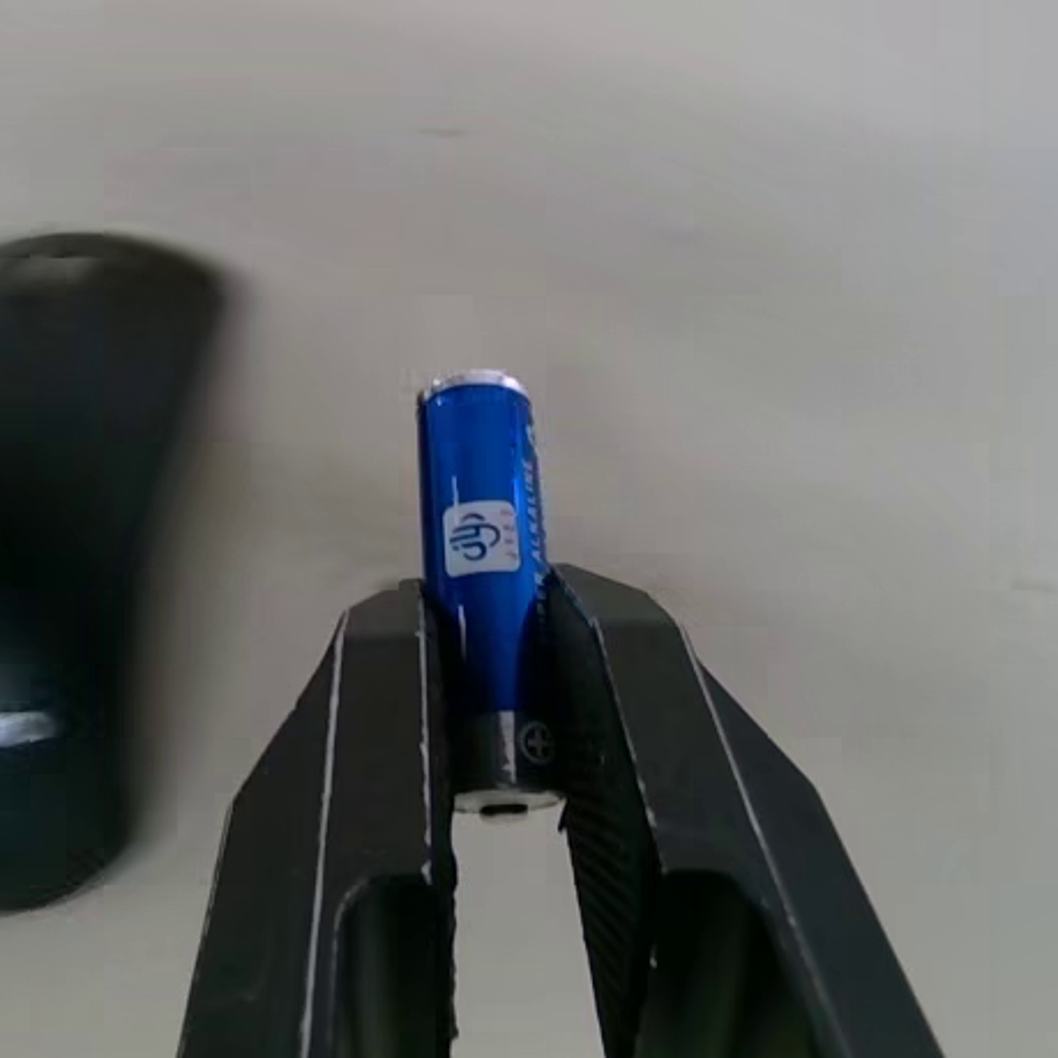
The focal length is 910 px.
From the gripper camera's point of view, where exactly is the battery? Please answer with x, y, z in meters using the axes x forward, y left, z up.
(0.097, -0.007, 0.011)
